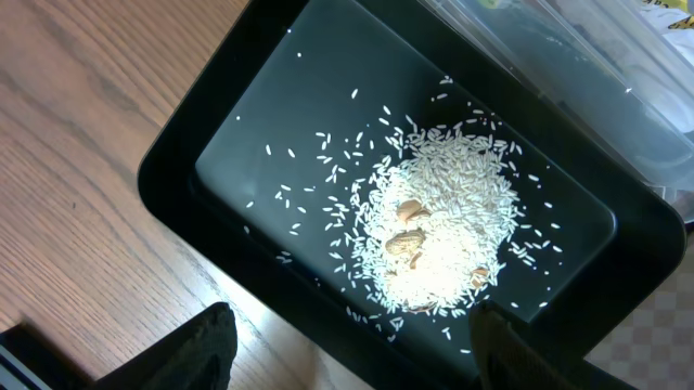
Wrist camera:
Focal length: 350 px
The distance between the lens and the spot at (617, 113) is 0.207 m.
Measured in 3D, the distance from the spot at (581, 112) to the spot at (2, 282) is 0.432 m.
Seen from the camera, the spot at (581, 112) lies at a depth of 0.213 m.
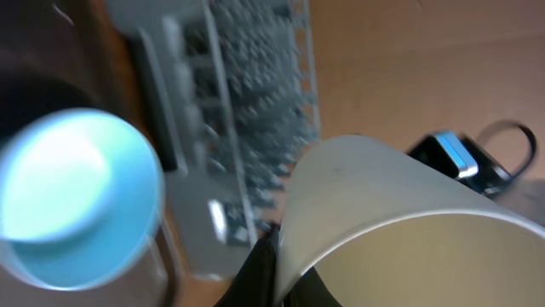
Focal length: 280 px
The distance between the lens and the spot at (134, 61) is 0.275 m.
Measured in 3D, the distance from the spot at (529, 70) to the spot at (400, 102) is 0.314 m.
Seen from the camera, the spot at (193, 137) lies at a depth of 0.289 m.
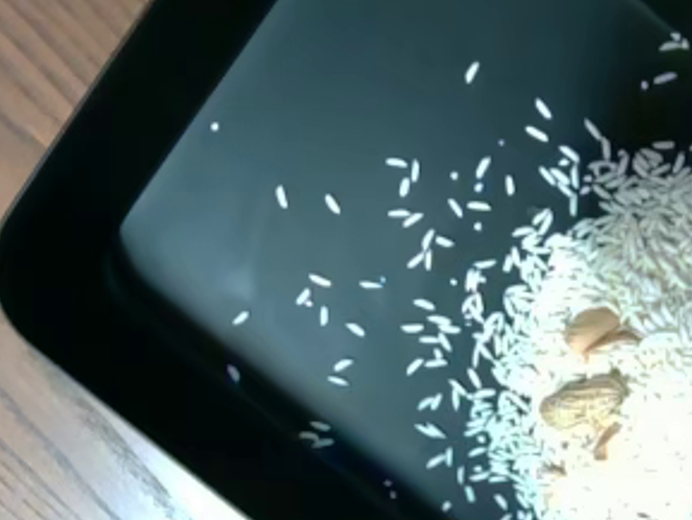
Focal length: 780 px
The distance between the lens and the spot at (211, 92) is 0.245 m.
Measured in 3D, the distance from the spot at (475, 454) to the spot at (247, 231) is 0.098 m.
Seen from the camera, the spot at (434, 111) lies at a depth of 0.230 m.
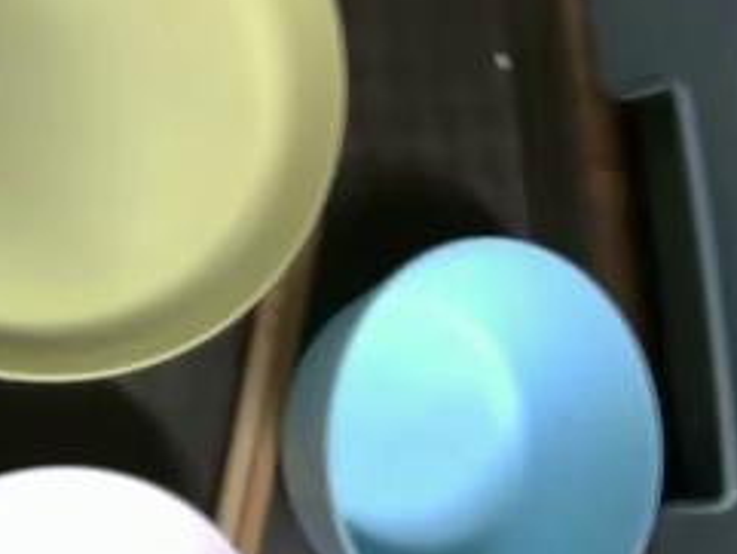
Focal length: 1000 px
The distance between the lens and the spot at (463, 212) is 0.358 m.
Measured in 3D, the distance from the spot at (423, 240) to the spot at (463, 212) is 0.020 m.
Seen from the camera, the spot at (463, 62) lies at a depth of 0.365 m.
